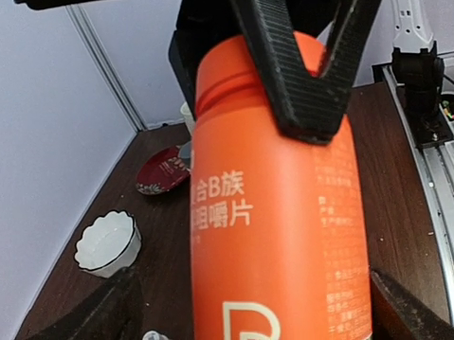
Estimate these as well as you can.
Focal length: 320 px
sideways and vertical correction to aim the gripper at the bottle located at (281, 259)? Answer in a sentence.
To line the gripper up with the bottle located at (281, 259), it should move 6 millimeters to the right and 31 millimeters up.
